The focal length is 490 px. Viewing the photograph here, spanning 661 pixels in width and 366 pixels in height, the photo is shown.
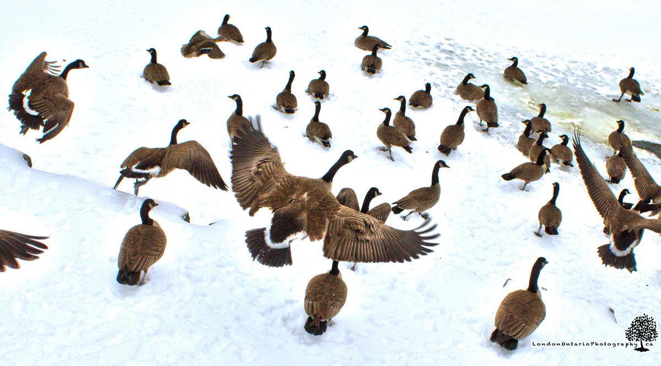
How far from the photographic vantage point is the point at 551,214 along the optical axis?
8555 millimetres

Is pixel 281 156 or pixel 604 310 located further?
pixel 281 156

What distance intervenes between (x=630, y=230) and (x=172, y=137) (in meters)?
7.48

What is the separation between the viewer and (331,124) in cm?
1087

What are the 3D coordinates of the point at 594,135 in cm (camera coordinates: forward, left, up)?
(1195, -638, 114)

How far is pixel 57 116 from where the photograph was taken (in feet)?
26.4

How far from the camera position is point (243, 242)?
7.00m

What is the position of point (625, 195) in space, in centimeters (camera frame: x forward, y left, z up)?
(955, -571, -24)

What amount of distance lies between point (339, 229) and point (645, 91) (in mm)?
13317

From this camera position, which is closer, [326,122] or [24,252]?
[24,252]

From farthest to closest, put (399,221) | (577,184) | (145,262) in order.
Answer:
(577,184) > (399,221) > (145,262)

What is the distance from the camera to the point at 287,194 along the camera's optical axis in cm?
613

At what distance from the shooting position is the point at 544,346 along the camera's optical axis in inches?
234

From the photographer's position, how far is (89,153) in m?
8.88

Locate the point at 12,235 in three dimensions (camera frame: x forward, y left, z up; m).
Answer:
(4.40, 2.83, -0.47)

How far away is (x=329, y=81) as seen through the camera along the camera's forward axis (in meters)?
12.4

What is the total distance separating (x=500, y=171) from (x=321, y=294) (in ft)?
20.0

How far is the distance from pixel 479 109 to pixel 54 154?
28.7 ft

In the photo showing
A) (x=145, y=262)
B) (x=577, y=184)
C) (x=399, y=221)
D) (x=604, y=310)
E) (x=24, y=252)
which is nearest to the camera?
(x=24, y=252)

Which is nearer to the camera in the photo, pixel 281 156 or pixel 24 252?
pixel 24 252

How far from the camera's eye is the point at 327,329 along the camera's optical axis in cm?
582

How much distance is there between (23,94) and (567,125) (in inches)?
461

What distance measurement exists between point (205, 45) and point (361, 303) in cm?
819
